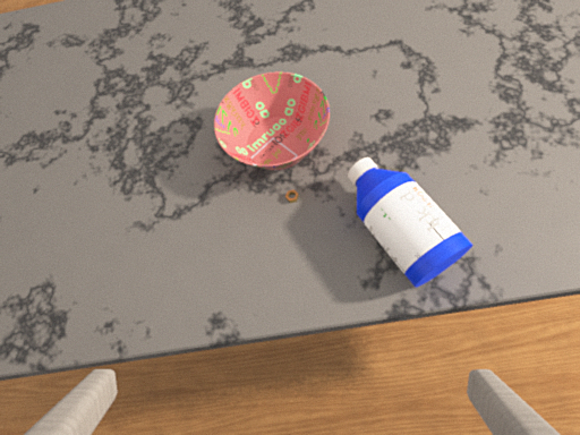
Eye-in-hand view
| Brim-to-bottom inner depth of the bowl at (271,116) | 4.8 cm |
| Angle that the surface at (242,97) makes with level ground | 63 degrees |
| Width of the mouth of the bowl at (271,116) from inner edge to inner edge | 12.5 cm |
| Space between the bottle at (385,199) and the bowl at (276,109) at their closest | 4.3 cm |
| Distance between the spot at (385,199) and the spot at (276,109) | 19.6 cm |
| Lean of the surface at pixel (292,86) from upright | 26 degrees |
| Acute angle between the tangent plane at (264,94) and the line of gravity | 27 degrees |
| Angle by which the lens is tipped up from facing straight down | 26 degrees |
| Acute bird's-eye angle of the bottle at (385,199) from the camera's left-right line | 58 degrees |
